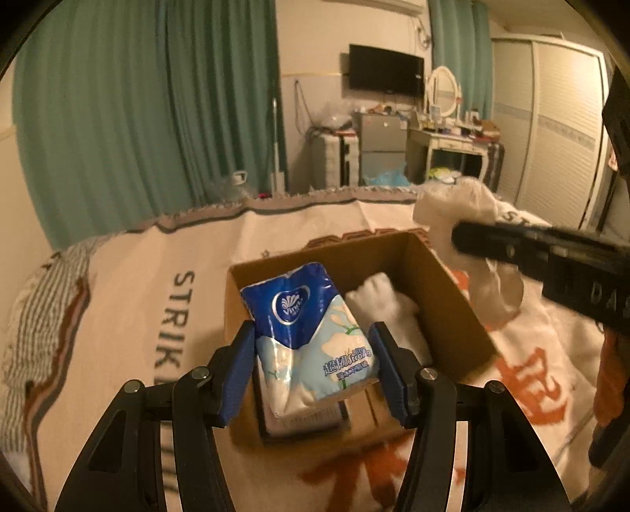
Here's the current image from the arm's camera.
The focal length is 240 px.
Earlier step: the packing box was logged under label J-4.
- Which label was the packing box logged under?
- The packing box was logged under label J-4.
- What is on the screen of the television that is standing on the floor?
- The television is on the wall, and its screen is dark.
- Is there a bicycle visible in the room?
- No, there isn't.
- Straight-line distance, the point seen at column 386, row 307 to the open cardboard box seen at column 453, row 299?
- ~75 millimeters.
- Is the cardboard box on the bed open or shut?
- Open
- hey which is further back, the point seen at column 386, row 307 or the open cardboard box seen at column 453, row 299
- The point seen at column 386, row 307.
